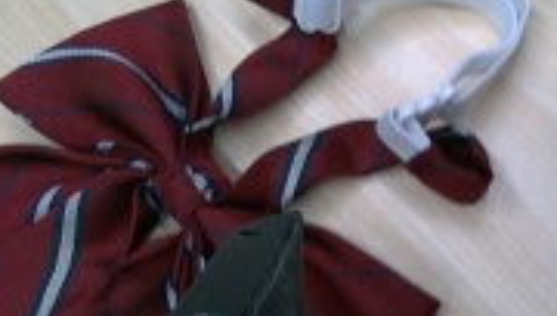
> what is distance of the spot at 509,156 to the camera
0.174 m
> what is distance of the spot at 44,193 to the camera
0.190 m
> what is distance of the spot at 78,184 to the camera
0.184 m
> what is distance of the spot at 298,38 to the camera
0.191 m
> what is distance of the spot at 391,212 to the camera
0.175 m
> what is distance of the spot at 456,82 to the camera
0.178 m
